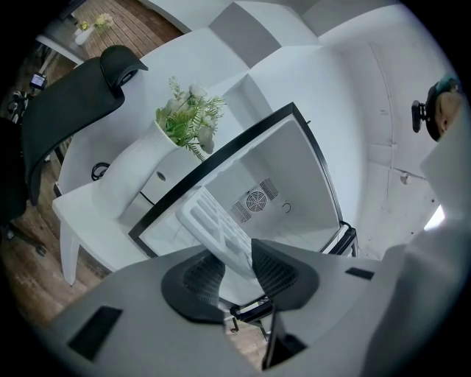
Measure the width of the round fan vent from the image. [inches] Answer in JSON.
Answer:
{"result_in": 3.0}
